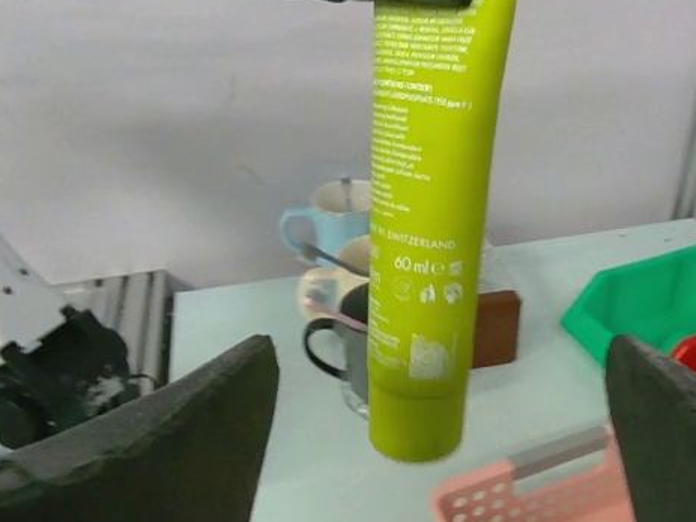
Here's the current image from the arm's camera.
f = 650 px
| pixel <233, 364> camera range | 12.4 cm |
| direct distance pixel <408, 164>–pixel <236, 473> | 8.1 cm |
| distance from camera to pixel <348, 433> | 57.7 cm |
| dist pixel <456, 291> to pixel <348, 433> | 43.9 cm |
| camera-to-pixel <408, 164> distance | 15.7 cm |
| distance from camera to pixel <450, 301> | 16.5 cm |
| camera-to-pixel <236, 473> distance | 11.5 cm |
